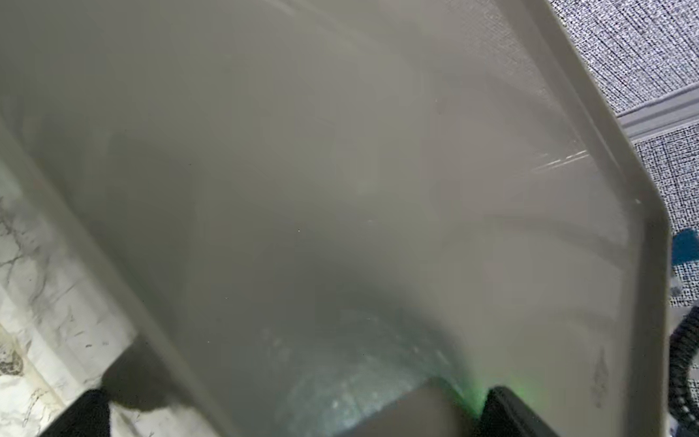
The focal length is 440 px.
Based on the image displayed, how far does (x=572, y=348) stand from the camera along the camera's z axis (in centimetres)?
15.4

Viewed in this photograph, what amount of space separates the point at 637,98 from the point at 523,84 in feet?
2.31

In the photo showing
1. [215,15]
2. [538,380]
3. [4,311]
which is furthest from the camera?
[4,311]

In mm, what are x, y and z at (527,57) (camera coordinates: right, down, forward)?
(67, -58, 174)

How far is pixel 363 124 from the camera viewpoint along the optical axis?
0.337ft

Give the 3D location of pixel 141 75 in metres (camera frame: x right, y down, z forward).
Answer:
(-0.035, -0.022, 0.066)

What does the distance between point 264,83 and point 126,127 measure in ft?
0.10

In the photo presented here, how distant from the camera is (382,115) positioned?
10.8 centimetres

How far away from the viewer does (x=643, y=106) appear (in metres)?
0.76

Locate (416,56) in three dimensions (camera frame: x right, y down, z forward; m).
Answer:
(0.018, -0.043, 0.124)

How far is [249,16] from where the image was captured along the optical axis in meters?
0.08

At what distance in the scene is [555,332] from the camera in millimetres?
148

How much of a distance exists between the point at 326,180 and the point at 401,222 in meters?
0.02

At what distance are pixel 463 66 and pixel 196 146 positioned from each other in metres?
0.10

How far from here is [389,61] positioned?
0.12 meters

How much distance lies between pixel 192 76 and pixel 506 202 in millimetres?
103

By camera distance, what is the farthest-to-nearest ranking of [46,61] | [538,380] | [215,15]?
[538,380]
[215,15]
[46,61]

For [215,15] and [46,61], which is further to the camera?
[215,15]

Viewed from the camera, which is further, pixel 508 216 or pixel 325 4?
pixel 508 216

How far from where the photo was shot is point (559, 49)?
18.7 centimetres

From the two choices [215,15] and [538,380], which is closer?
[215,15]

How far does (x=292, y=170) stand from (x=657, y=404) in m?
0.15

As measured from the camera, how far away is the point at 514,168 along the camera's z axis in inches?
5.86
